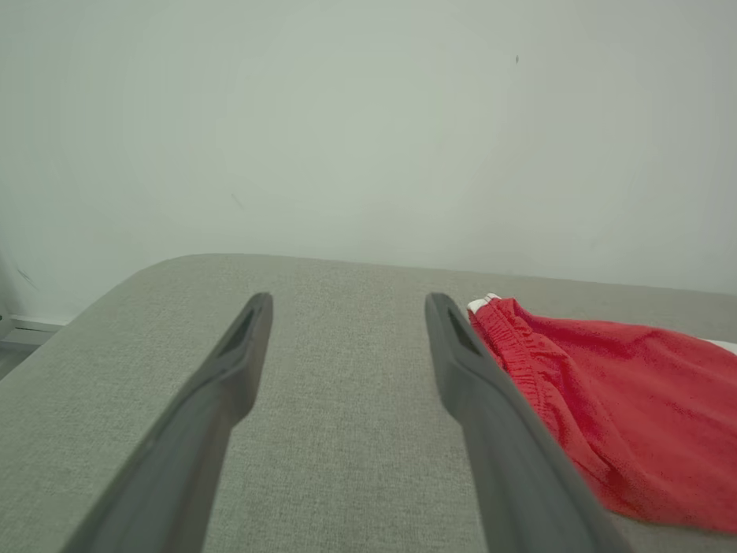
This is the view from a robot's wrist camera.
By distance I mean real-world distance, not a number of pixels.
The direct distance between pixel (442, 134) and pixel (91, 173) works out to 0.535 m.
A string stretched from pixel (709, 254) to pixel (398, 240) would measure 0.473 m.
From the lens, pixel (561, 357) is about 0.236 m away.
